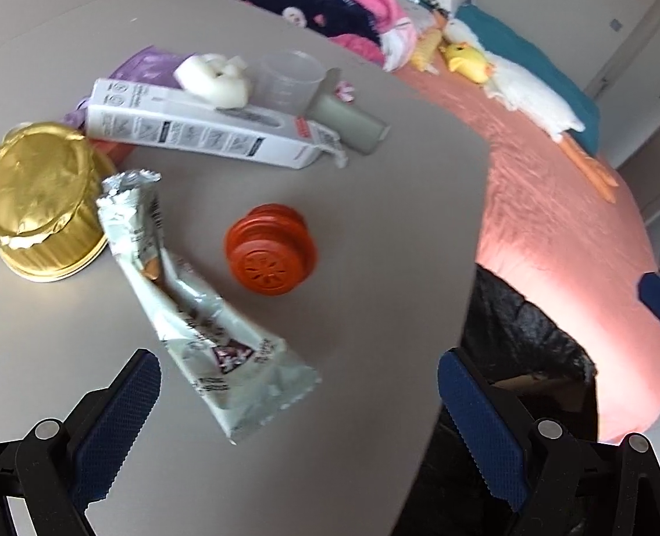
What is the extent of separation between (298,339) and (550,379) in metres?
0.45

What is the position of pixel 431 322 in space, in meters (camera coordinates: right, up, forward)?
(0.064, -0.035, 0.219)

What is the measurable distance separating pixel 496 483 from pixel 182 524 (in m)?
0.13

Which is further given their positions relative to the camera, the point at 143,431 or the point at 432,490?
the point at 432,490

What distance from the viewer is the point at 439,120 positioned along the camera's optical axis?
0.35 m

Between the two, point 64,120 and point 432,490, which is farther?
point 432,490

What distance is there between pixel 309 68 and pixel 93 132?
0.475 ft

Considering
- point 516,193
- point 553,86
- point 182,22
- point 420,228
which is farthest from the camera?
point 553,86

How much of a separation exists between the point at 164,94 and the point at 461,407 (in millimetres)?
205

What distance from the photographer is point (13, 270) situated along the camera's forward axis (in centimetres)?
13.0

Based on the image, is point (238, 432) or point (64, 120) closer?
point (238, 432)

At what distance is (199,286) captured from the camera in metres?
0.16

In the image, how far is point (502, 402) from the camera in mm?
81

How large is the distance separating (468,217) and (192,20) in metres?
0.34

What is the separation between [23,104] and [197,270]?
20.4 centimetres

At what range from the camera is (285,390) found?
0.475 ft

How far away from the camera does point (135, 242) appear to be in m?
0.13

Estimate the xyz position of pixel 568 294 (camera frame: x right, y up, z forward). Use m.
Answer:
(0.663, -0.074, 0.826)

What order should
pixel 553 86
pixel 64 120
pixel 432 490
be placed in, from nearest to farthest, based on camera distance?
pixel 64 120
pixel 432 490
pixel 553 86

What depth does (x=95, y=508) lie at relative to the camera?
0.340 feet

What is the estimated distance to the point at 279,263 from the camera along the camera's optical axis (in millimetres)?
160

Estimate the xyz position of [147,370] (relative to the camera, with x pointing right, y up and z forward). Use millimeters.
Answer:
(-56, -32, 97)

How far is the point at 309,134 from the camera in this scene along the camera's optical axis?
22.0cm
